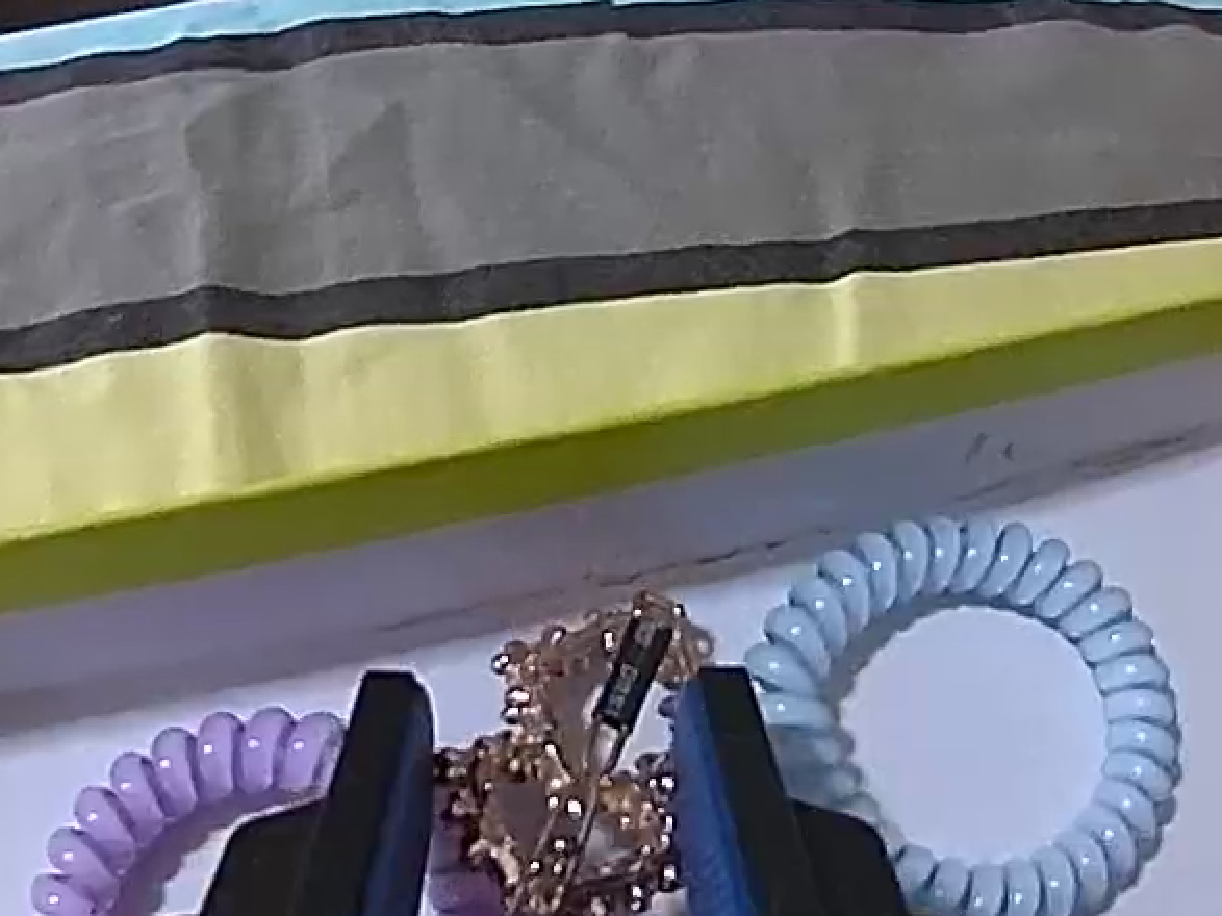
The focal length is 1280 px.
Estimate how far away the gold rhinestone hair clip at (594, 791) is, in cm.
14.2
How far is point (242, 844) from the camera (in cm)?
9.4
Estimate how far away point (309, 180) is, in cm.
18.3
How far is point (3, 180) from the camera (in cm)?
17.8
